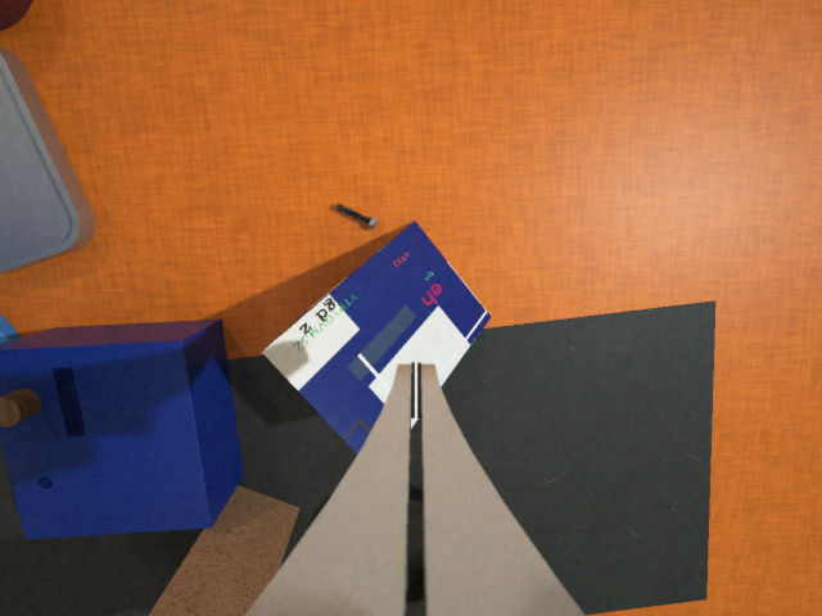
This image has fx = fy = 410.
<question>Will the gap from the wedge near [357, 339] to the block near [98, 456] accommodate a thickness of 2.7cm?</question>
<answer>Yes.</answer>
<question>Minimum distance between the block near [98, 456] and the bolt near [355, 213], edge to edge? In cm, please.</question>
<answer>9.4cm.</answer>
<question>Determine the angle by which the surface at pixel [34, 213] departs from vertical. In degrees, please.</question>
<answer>90°.</answer>
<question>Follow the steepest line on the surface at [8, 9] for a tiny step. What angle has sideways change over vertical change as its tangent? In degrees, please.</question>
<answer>0°.</answer>
